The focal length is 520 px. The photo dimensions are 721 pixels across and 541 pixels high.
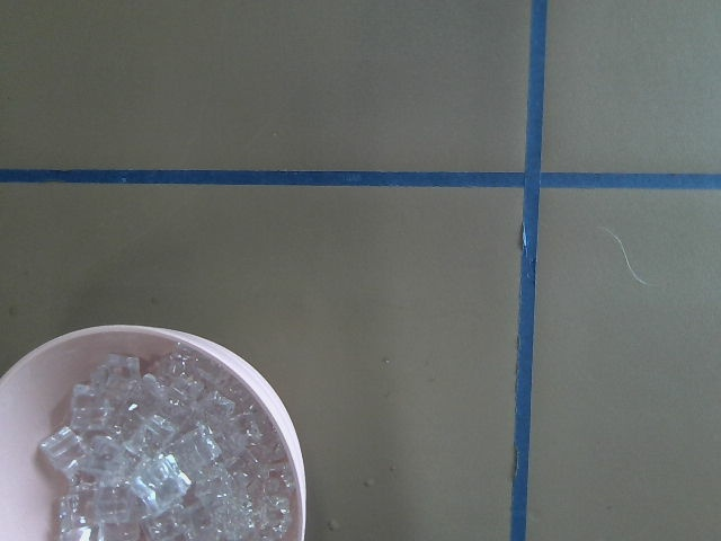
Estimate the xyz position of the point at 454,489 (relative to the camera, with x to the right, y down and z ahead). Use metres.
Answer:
(0.065, 0.156, 0.367)

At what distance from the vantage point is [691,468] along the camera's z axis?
1.150ft

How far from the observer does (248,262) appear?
37.5cm

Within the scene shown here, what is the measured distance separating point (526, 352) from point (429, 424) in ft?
0.276

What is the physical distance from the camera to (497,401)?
14.23 inches

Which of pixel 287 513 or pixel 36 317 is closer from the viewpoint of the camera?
pixel 287 513

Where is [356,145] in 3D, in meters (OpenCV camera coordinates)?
(-0.004, -0.086, 0.364)

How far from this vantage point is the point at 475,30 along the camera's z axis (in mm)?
352

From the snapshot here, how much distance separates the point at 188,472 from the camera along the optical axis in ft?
1.078

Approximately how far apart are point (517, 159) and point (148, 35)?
0.277m

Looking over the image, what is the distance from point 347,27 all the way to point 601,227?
0.723ft

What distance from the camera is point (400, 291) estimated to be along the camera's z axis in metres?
0.365

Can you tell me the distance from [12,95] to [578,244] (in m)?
0.424

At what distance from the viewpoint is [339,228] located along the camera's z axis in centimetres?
36.7

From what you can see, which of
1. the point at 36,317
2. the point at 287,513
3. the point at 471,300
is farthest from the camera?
the point at 36,317

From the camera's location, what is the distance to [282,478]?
33.5 centimetres

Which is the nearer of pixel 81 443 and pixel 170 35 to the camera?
pixel 81 443

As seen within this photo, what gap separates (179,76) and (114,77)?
50 millimetres

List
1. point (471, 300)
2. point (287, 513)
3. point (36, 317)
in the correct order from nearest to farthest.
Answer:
point (287, 513) < point (471, 300) < point (36, 317)

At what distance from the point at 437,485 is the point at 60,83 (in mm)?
400

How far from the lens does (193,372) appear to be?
0.338 m

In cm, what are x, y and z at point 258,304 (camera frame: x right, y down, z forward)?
(-7.5, 2.6, 37.6)
